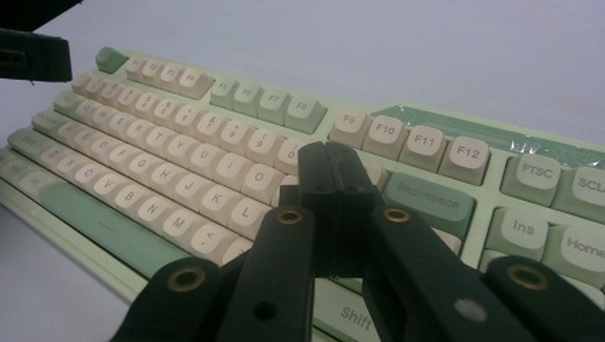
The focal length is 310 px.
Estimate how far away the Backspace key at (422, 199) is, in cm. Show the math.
Physical size ≈ 3.5 cm
Endpoints: (387, 184), (469, 219)
Size in pixels = √((469 - 387)² + (219 - 184)²) = 89 px
Depth = focal length × physical size / size in pixels = 310 × 3.5 / 89 = 12.2 cm
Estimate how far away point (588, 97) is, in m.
0.19
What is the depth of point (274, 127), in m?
0.18
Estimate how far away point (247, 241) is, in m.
0.14
